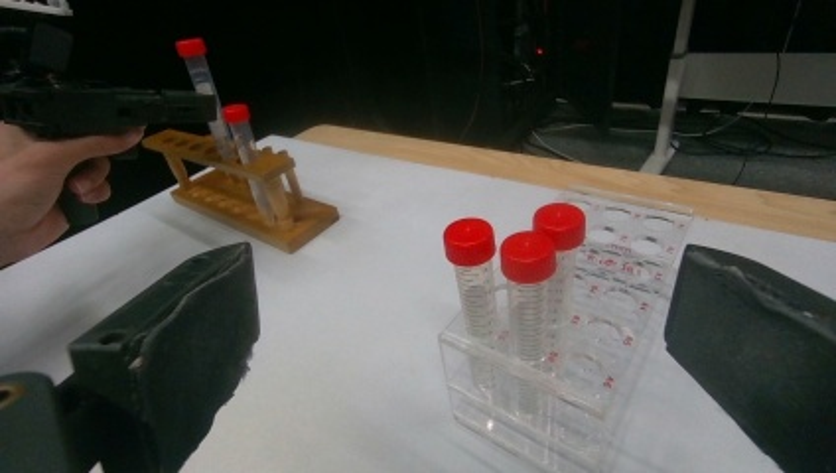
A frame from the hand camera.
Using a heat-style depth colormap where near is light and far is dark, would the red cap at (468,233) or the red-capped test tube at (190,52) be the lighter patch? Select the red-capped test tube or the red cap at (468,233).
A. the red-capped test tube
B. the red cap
B
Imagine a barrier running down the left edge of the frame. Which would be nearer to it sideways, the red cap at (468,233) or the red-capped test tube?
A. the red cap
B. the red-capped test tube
B
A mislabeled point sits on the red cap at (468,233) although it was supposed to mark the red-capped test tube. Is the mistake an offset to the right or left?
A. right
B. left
A
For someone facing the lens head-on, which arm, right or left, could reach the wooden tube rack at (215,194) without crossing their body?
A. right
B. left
A
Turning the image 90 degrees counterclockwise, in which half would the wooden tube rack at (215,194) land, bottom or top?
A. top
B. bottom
B
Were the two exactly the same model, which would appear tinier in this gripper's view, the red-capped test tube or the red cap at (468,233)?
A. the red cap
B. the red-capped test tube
B
